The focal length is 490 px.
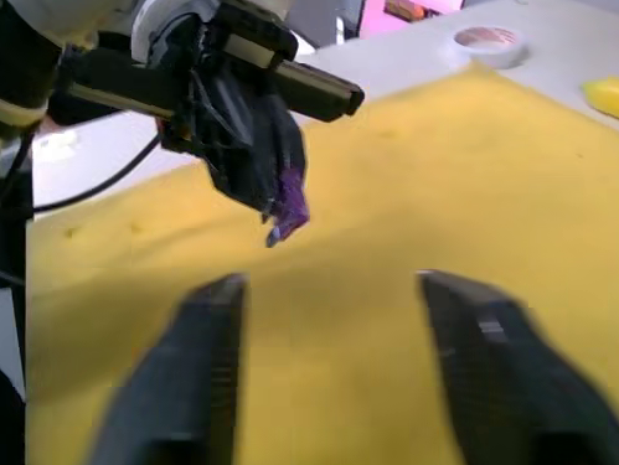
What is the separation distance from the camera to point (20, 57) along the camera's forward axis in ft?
0.76

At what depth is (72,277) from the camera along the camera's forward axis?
0.34 metres

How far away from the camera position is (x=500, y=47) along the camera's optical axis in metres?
0.59

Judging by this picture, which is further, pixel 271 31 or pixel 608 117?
pixel 608 117

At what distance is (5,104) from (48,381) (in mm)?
157

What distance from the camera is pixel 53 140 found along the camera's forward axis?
0.52m

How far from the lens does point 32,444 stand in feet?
0.81

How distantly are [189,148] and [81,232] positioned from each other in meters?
0.23

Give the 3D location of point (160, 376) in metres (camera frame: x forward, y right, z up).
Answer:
(0.063, -0.019, -0.019)

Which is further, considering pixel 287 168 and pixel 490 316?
pixel 287 168

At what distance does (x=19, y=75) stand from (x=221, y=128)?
5.82 inches

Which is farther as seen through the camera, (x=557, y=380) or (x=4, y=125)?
(x=4, y=125)

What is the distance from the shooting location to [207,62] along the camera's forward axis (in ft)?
0.55

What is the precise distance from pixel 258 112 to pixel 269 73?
0.101ft

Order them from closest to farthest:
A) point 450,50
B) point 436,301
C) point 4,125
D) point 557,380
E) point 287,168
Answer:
1. point 557,380
2. point 436,301
3. point 287,168
4. point 4,125
5. point 450,50

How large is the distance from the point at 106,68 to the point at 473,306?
0.487 feet

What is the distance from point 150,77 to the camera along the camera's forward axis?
17.4cm

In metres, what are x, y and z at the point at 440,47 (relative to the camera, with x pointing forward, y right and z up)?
(0.608, 0.162, 0.227)

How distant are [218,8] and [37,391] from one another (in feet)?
0.78

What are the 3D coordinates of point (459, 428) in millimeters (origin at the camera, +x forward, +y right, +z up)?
(83, 26, -34)

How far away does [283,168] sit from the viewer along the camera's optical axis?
0.498ft

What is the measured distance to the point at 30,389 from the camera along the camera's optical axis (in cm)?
27.4

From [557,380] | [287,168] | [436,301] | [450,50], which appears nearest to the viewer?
[557,380]
